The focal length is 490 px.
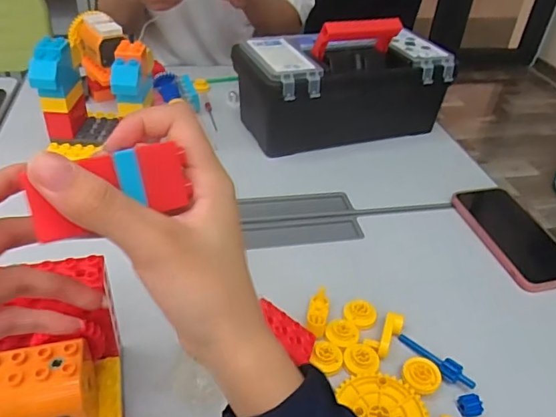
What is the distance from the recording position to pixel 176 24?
3.486 feet

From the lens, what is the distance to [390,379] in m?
0.419

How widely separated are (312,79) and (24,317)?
48.0cm

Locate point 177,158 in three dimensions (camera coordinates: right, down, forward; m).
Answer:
(-0.047, -0.023, 0.232)

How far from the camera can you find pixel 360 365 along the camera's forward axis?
434 millimetres

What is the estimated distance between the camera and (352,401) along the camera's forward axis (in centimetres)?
40.6

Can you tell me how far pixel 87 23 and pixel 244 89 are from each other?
0.275m

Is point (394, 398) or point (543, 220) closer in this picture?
point (394, 398)

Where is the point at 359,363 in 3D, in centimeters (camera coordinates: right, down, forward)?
(7.2, 13.7, 43.6)

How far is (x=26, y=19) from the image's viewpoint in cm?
125.3

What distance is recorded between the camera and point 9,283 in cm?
25.5

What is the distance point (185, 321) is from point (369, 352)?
0.271 m

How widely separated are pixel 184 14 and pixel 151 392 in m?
0.854

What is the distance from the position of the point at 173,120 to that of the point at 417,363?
1.031ft

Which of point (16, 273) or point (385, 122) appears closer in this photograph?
point (16, 273)

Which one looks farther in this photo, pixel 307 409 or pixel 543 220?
pixel 543 220

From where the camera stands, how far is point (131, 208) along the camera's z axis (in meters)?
0.213

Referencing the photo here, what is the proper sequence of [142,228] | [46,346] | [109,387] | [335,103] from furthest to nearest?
[335,103], [109,387], [46,346], [142,228]

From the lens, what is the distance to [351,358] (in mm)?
441

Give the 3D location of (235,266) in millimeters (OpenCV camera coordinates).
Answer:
(-21, 28, 240)

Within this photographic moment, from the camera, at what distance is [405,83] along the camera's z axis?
2.352ft

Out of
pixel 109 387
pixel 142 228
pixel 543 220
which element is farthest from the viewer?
pixel 543 220
